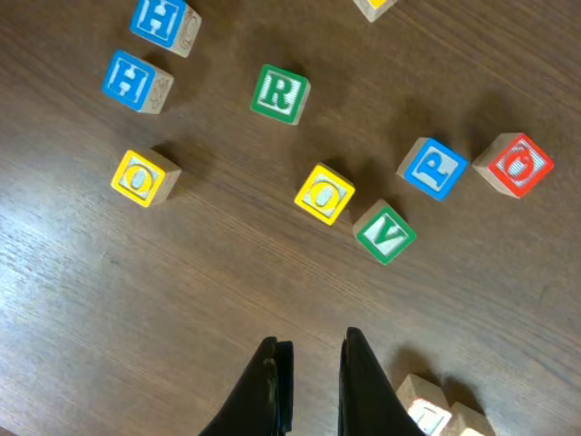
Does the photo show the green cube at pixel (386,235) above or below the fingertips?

Above.

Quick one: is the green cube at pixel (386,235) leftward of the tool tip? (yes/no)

No.

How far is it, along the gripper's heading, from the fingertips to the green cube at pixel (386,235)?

15.9 cm.

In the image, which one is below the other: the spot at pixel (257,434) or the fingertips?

The spot at pixel (257,434).

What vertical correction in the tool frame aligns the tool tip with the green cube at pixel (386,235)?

Down 5.3 cm.

